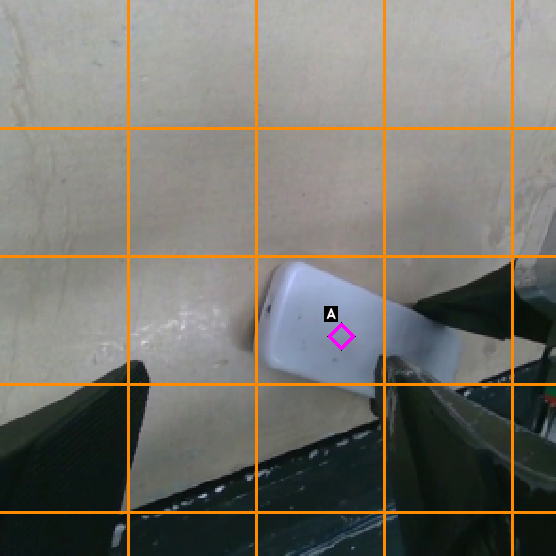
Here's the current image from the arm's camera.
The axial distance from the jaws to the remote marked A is 7 centimetres.
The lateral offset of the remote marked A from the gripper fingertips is 3 centimetres right.
